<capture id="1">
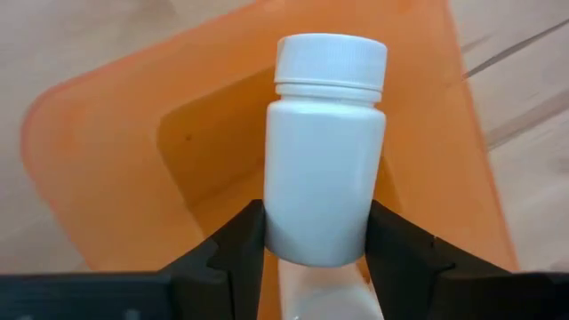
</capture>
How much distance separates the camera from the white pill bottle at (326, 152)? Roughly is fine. 9 cm.
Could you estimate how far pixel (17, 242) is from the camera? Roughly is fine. 16 cm.
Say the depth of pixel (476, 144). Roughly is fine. 17 cm.
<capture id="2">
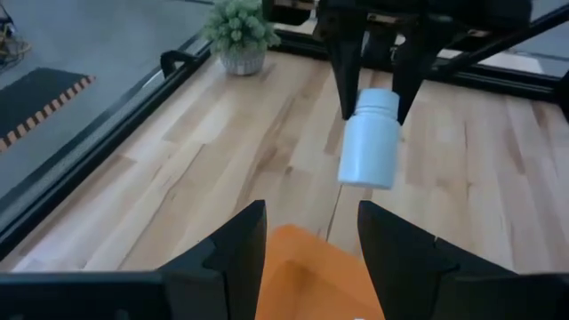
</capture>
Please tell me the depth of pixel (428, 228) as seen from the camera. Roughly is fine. 38 cm.
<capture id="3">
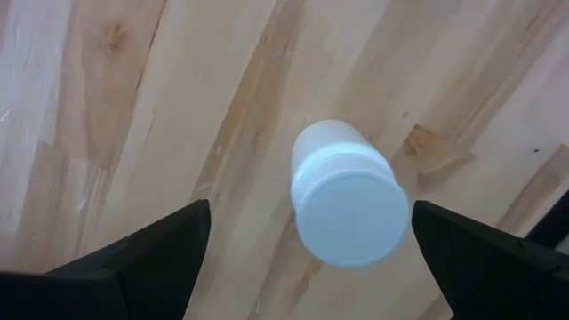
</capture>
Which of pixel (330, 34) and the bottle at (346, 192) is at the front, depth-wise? The bottle at (346, 192).
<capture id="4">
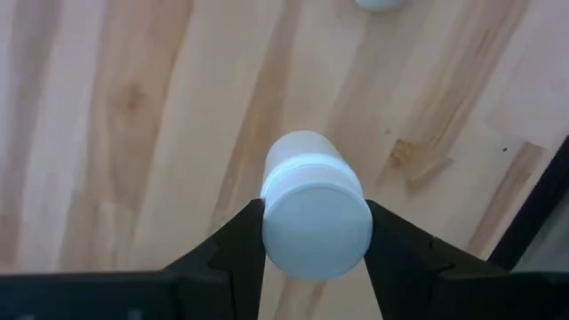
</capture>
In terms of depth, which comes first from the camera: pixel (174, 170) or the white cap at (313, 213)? The white cap at (313, 213).
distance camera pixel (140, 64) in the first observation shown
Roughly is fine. 14 cm.
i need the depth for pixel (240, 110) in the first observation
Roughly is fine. 15 cm.
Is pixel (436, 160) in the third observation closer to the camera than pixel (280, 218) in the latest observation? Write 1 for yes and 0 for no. 0
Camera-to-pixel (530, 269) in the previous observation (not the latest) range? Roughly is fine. 6 cm.
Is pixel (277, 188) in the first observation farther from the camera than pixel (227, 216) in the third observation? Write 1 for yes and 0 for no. 0
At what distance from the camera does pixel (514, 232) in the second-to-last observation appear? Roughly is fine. 18 cm.
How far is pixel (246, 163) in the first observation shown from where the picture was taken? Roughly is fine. 16 cm.
